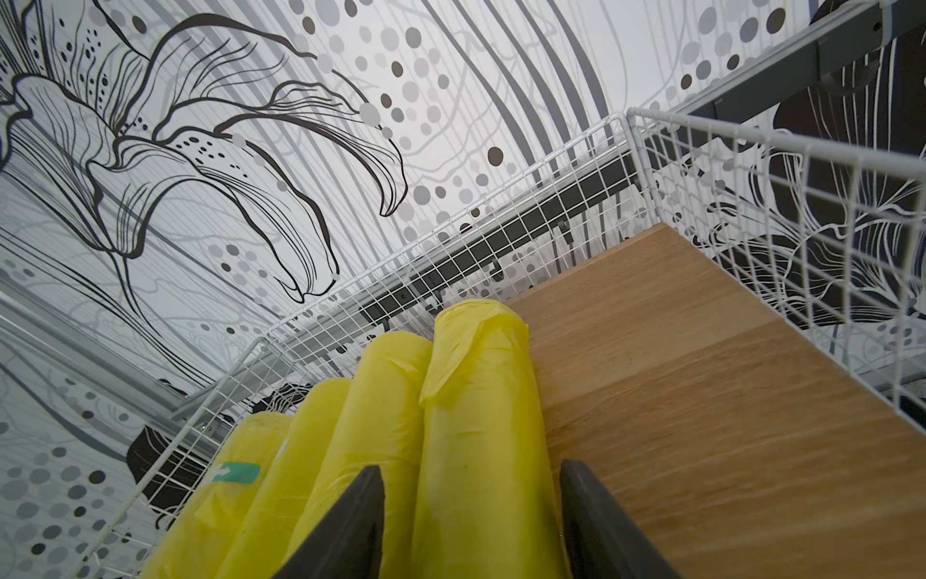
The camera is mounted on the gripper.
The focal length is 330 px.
Question: Side offset from my fingertips to the teal sticker @ (235, 473)?
A) right 12.2 cm
B) left 12.2 cm
Answer: B) left 12.2 cm

Question: How far must the end effector move forward until its tips are level with the teal sticker @ (235, 473)?
A) 10.6 cm
B) 22.9 cm
C) 4.9 cm
Answer: C) 4.9 cm

